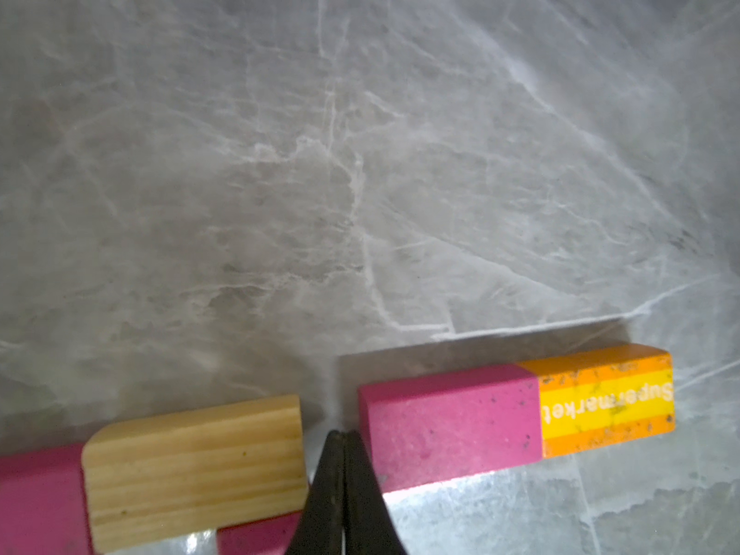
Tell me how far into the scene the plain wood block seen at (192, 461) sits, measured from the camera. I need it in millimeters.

85 mm

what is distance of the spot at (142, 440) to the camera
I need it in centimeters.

8.1 cm

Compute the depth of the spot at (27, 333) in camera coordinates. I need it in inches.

3.3 in

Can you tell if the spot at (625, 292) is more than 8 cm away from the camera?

yes

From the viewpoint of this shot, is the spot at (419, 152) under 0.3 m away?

yes

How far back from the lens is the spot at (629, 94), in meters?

0.139 m

